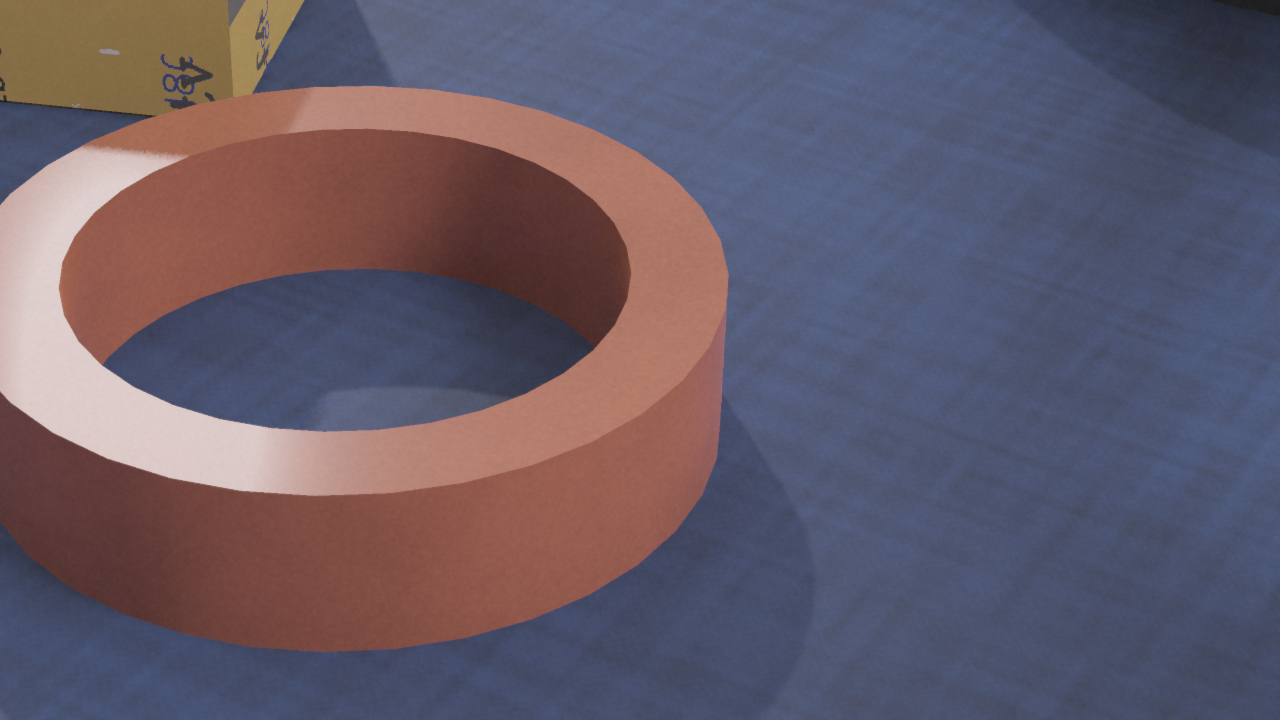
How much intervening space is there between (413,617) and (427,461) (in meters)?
0.020

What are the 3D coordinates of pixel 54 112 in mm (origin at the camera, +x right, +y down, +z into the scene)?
(-96, -41, 449)

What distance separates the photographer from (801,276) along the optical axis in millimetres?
414

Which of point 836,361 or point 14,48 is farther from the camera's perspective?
point 14,48

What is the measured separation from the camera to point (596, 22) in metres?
0.482

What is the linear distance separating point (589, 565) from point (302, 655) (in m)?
0.038

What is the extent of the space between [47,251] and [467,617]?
0.080m

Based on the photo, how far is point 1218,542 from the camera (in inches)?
14.26

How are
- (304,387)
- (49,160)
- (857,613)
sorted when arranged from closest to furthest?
1. (857,613)
2. (304,387)
3. (49,160)

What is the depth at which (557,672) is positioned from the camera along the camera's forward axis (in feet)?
1.104

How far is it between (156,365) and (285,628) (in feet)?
0.218

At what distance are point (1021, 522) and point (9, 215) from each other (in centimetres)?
14.4

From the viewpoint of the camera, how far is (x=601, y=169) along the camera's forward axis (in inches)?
15.39

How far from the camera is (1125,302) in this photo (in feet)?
1.347

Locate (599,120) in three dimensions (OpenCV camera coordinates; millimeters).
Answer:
(-7, -40, 452)

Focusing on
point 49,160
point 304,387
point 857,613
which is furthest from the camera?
point 49,160

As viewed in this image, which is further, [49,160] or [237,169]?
[49,160]

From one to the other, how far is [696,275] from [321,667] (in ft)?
0.246

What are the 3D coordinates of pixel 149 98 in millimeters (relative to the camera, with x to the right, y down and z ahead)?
(-80, -43, 446)

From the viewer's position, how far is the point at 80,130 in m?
0.444

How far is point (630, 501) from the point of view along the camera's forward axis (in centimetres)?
34.7

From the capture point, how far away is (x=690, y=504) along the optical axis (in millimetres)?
364

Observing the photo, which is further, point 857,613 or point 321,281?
point 321,281
